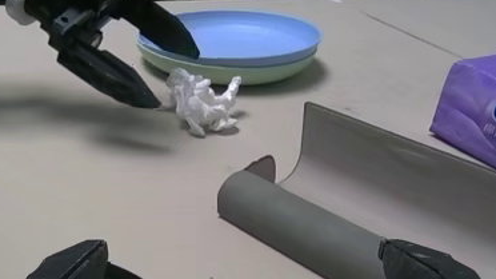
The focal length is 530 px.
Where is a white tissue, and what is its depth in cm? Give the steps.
Position in the image: (206, 111)
Opposite edges: (173, 101), (232, 107)
Span in the image = √((232 − 173)² + (107 − 101)²) = 59 px
True span ≈ 4.8 cm
Distance = focal length × true span / span in the image = 530 × 4.8 / 59 = 43.1 cm
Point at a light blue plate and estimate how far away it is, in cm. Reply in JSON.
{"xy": [232, 38], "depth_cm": 58.6}
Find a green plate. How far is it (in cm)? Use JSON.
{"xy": [295, 67], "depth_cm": 48.5}
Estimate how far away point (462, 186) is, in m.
0.286
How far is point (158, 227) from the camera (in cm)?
30.0
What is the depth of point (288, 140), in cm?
40.5
